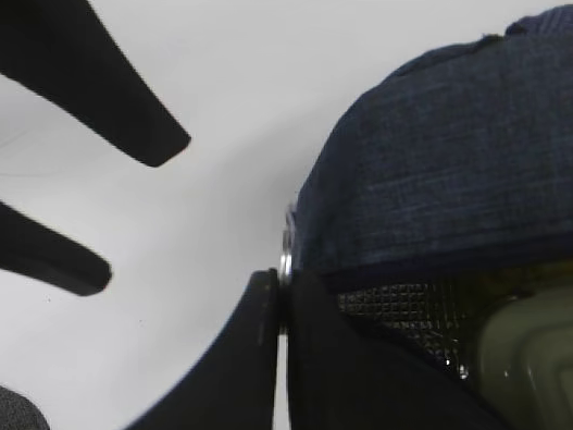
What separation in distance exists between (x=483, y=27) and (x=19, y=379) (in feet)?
1.388

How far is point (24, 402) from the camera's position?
0.301m

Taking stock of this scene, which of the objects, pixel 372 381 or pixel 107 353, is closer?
pixel 372 381

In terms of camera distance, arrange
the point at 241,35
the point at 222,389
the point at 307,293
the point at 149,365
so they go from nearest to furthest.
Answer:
the point at 222,389 → the point at 307,293 → the point at 149,365 → the point at 241,35

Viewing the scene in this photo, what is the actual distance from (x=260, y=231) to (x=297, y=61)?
0.168m

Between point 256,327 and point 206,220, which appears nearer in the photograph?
point 256,327

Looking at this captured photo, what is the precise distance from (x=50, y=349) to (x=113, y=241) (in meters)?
0.077

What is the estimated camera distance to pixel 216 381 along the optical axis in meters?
0.077

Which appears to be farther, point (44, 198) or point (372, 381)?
point (44, 198)

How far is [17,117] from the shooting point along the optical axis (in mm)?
429

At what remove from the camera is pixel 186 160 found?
0.394 meters

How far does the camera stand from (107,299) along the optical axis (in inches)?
13.17

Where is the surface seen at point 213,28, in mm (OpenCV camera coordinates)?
(-66, -168, 478)

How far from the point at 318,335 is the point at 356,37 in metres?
0.406

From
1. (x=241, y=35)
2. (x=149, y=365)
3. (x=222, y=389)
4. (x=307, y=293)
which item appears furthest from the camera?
(x=241, y=35)

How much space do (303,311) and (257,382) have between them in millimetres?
23

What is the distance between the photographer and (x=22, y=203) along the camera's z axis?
0.381 m

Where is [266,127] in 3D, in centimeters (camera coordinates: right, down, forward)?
(-1.5, -6.6, 40.4)

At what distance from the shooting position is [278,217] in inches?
14.09

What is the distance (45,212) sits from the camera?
0.375 meters

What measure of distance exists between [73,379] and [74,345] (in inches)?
0.79

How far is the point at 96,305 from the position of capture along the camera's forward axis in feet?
1.093

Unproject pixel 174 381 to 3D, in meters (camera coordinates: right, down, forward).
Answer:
(-0.062, 0.092, 0.302)
